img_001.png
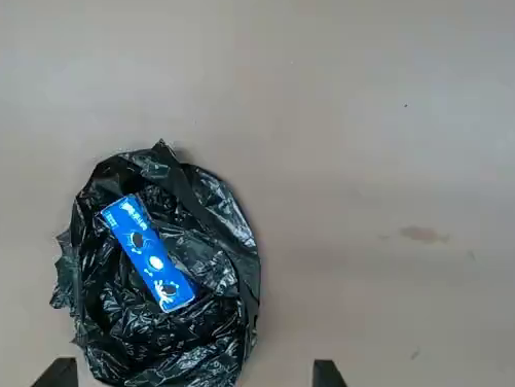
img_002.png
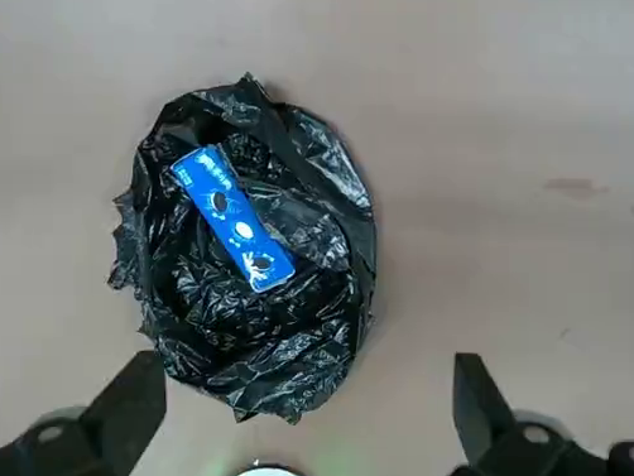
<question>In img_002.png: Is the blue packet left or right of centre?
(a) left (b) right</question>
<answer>(a)</answer>
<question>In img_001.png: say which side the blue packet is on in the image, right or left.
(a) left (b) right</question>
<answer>(a)</answer>
